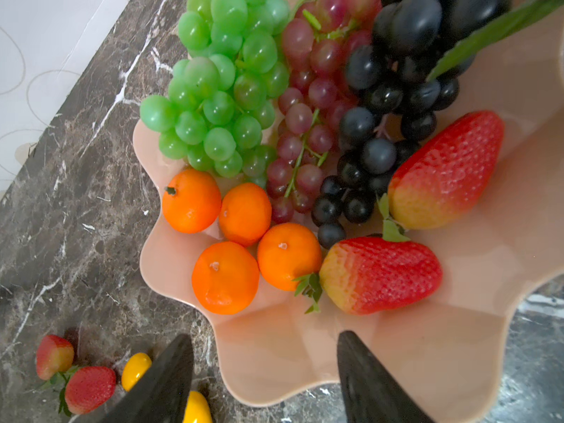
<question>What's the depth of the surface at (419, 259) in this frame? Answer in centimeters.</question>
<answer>12.5 centimeters</answer>
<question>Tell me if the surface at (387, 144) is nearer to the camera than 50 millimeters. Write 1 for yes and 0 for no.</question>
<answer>0</answer>
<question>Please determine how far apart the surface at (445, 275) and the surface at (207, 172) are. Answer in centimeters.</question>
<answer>15.1 centimeters</answer>
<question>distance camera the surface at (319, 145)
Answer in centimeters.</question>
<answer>15.9 centimeters</answer>
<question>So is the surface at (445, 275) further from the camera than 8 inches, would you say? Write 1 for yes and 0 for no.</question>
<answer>0</answer>
